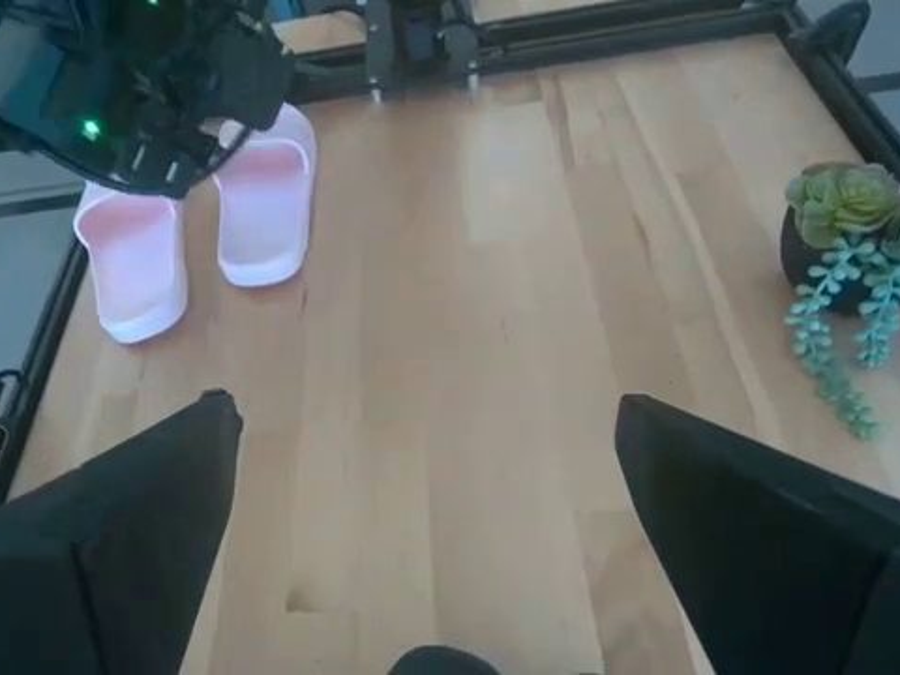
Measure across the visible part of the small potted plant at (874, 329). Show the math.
Physical size ≈ 17.6 cm
Edges: (874, 165), (874, 435)
Size in the image = 435 - 165 = 270 px
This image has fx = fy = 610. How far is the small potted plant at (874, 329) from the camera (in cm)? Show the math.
Distance from the camera = focal length × physical size / size in the image = 610 × 17.6 / 270 = 39.8 cm
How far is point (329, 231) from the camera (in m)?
0.577
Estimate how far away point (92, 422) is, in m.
0.500
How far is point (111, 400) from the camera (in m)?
0.511
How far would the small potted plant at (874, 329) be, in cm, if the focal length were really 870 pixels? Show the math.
Distance from the camera = focal length × physical size / size in the image = 870 × 17.6 / 270 = 56.7 cm
